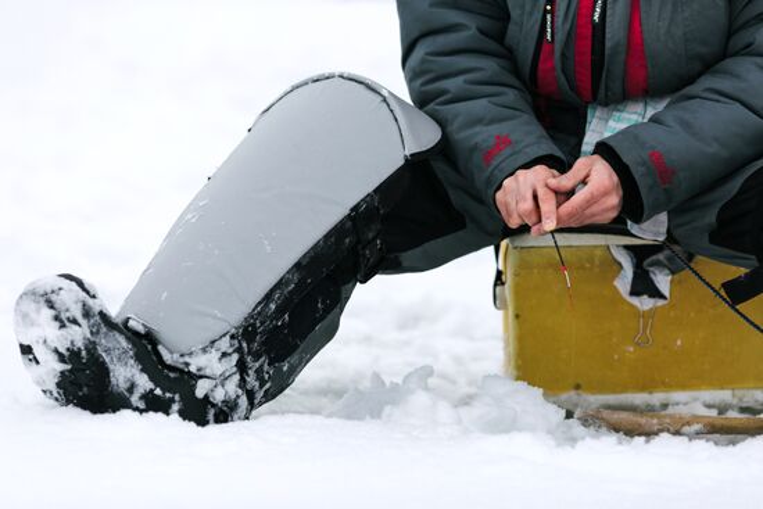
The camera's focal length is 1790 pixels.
Question: How do the black rubber boot seen at [118, 358] and point [631, 262] compare, which is closer to the camera?
Answer: The black rubber boot seen at [118, 358].

Question: What is the Euclidean distance between the black rubber boot seen at [118, 358] and the gray padded boot cover seen at [272, 204] (metres)?
Answer: 0.30 m.

Question: how far is it point [384, 201] to point [465, 364]
[metres]
Answer: 0.58 m.

Question: Is point [139, 384] nearer the camera than point [465, 364] is? (Y/N)
Answer: Y.

Question: Camera-to-gray padded boot cover range (metres)?
Answer: 2.22 m.

